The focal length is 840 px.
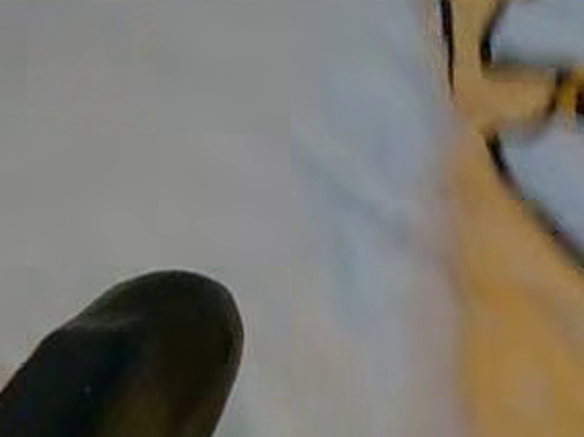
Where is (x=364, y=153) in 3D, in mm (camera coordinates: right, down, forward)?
(31, -27, 352)

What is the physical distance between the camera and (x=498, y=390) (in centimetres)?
21.5

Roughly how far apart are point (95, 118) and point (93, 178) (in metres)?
0.043

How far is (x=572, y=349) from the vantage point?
214mm

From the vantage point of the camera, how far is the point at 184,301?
0.096 m

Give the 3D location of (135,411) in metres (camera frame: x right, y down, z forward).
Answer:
(-0.013, 0.017, 0.075)

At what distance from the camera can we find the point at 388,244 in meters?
0.315

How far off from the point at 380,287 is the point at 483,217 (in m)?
0.046

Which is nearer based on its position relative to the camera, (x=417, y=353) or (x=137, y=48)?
(x=417, y=353)

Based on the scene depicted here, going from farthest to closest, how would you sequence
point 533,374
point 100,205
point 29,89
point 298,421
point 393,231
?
point 29,89 > point 100,205 > point 393,231 > point 298,421 > point 533,374

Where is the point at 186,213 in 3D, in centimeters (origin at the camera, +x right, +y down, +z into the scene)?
(-4.2, -0.2, 35.5)

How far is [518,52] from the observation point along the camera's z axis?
13.87 inches

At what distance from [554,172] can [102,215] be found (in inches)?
7.38

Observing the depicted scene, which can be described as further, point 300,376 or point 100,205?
point 100,205

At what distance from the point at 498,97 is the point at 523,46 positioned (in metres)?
0.033

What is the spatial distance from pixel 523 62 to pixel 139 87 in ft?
0.614

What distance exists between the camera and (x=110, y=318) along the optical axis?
8.9 cm

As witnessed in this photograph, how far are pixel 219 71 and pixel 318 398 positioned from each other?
0.197 metres

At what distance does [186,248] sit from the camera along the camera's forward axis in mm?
340

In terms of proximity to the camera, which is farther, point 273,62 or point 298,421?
point 273,62

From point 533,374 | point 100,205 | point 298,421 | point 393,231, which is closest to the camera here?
point 533,374

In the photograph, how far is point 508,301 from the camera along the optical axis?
23.6 centimetres

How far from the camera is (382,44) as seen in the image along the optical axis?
1.311 ft
